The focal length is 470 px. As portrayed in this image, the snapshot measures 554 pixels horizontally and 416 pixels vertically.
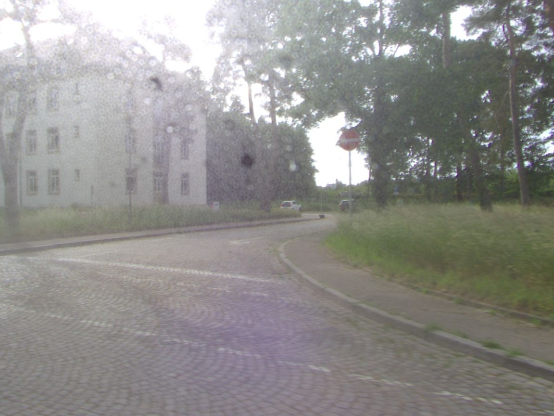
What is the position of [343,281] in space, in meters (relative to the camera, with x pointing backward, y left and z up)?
(-8.95, -1.18, -1.29)

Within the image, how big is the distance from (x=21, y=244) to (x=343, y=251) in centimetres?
1072

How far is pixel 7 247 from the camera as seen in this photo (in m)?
14.1

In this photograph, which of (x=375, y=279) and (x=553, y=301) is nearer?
(x=553, y=301)

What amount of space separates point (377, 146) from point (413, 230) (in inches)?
392

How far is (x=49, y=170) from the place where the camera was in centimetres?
3923

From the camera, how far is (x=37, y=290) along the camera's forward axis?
769cm

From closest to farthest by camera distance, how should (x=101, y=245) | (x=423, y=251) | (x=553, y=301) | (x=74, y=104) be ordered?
1. (x=553, y=301)
2. (x=423, y=251)
3. (x=101, y=245)
4. (x=74, y=104)

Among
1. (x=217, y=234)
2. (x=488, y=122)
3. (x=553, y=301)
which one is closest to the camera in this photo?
(x=553, y=301)

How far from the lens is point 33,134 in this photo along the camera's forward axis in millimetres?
42382

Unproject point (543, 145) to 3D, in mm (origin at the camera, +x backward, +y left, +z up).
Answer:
(-86115, -43811, 10014)

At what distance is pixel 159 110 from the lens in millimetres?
44615

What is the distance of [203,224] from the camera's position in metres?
27.1

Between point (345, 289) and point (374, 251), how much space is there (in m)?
2.61

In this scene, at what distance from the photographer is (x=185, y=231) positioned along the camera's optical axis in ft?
74.5

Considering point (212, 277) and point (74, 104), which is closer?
point (212, 277)

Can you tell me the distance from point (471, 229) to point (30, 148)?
41391mm

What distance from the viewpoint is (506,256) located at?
7.95 meters

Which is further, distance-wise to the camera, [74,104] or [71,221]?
[74,104]

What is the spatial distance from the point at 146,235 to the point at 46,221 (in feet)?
14.0

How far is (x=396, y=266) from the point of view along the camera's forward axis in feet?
30.0

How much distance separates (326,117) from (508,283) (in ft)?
48.5

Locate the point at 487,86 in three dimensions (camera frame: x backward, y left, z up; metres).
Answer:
(-18.68, -7.65, 4.30)
